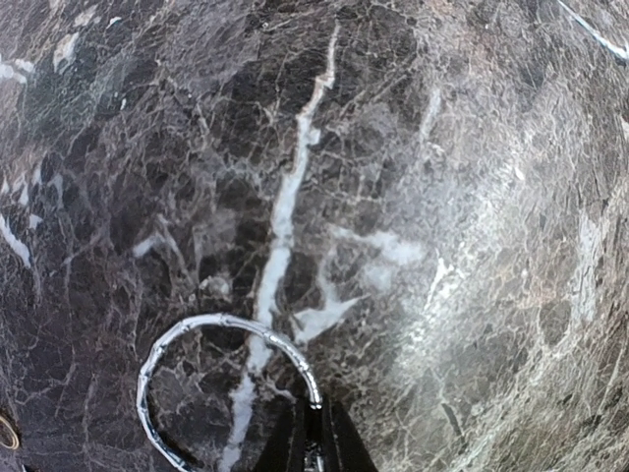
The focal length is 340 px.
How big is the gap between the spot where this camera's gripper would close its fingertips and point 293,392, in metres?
0.010

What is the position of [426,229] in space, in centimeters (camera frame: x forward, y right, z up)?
(9.1, 3.4, 0.2)

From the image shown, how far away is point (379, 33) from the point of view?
0.289 feet

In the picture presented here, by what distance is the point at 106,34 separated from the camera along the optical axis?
0.291ft

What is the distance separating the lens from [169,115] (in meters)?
0.090

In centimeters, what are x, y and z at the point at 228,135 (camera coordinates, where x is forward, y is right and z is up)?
(9.0, -2.2, 2.9)

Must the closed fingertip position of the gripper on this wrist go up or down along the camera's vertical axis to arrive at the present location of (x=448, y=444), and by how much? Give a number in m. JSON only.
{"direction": "down", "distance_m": 0.018}

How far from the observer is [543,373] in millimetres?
93

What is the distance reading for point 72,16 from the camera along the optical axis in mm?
88

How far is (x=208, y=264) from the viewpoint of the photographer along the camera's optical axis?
0.092 meters

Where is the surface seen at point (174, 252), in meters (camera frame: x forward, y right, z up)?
(0.092, -0.038, -0.004)

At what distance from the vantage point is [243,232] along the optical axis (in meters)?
0.092

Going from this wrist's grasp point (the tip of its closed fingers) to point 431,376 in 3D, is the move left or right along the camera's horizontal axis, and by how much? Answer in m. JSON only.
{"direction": "right", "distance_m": 0.036}

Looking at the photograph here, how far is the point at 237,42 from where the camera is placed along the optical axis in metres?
0.089

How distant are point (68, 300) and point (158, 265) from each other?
4.0 cm

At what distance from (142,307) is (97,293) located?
0.018 meters

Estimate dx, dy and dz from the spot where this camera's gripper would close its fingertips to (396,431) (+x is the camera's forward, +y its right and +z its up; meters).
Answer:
(0.002, 0.027, -0.009)

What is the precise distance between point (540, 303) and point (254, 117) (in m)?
0.107

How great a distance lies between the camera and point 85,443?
97mm

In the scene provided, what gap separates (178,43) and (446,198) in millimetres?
94

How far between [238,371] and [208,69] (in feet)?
0.296

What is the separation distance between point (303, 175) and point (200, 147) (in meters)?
0.030
